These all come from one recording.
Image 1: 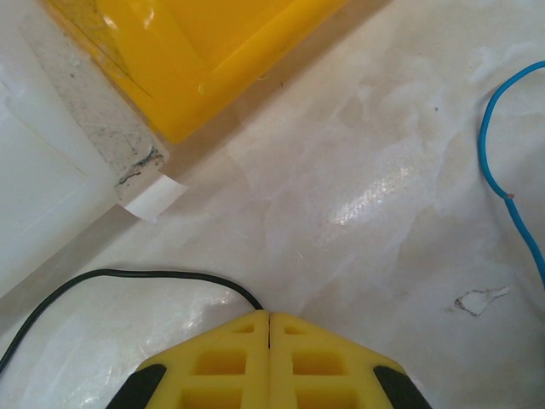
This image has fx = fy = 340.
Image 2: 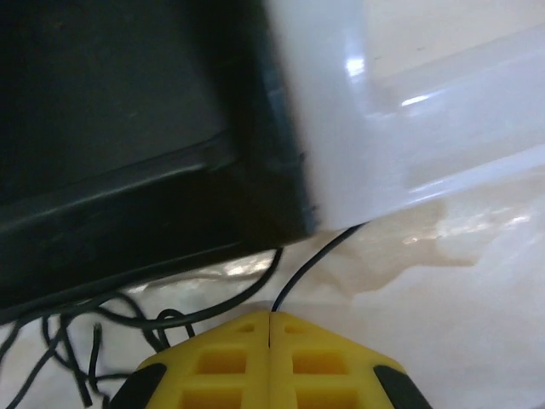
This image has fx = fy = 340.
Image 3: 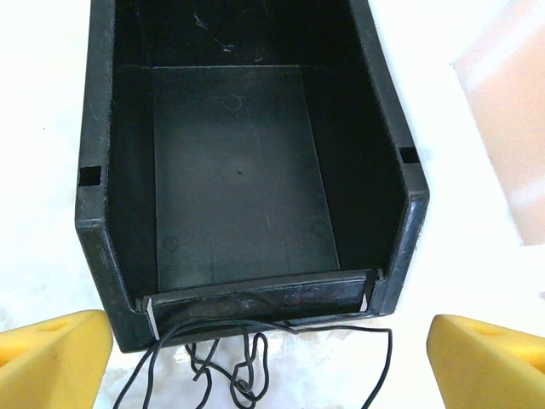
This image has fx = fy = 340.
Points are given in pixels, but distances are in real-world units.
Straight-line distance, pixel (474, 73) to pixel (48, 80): 11.1 inches.
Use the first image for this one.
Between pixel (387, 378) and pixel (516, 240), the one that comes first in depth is pixel (387, 378).
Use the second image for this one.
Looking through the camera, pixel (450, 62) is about 3.7 inches away.
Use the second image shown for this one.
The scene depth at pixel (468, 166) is 2.4 inches.
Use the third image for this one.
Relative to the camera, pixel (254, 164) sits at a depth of 7.9 inches.
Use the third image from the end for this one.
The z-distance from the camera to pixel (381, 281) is 3.9 inches.
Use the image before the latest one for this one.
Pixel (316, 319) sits 3.7 inches from the camera.
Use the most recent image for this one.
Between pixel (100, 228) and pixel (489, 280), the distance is 8.3 inches.
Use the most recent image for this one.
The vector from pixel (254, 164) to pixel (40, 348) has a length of 5.8 inches.
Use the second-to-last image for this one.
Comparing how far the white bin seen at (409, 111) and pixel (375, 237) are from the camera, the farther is pixel (375, 237).
